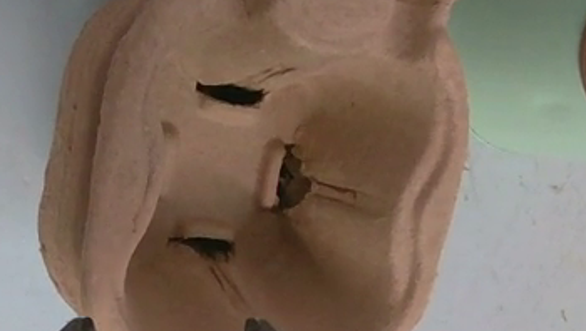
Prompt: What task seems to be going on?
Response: The gripper may be about to handle the brown molded holder, but the exact task isn't clear.

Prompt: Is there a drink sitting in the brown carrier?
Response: No, there is no drink in it.

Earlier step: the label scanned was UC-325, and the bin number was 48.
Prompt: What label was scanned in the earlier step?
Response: UC-325

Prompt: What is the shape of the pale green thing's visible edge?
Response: Its visible edge is curved.

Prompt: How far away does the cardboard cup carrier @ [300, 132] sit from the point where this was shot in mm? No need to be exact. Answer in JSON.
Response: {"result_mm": 219}

